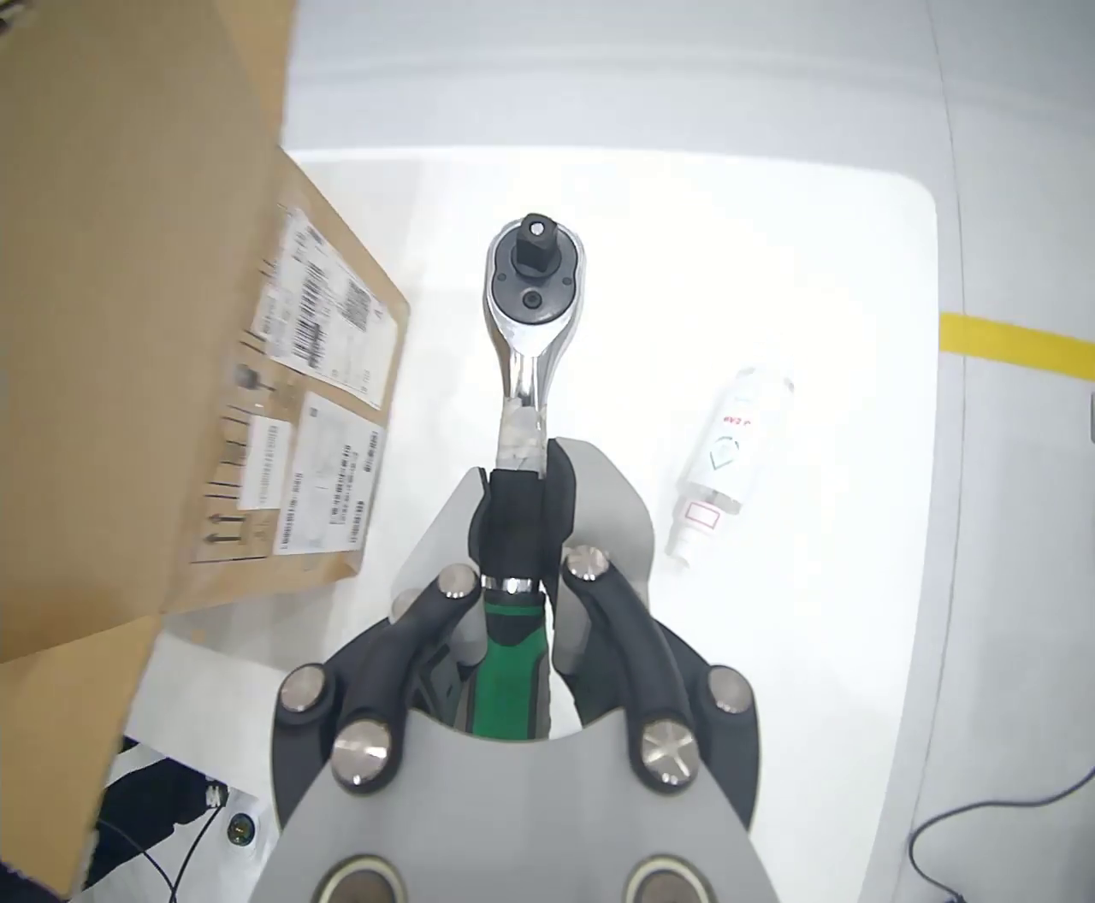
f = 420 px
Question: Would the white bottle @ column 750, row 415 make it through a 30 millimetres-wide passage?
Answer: No.

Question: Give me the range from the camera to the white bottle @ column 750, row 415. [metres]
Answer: 0.278

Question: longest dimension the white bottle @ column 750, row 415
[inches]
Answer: 5.9

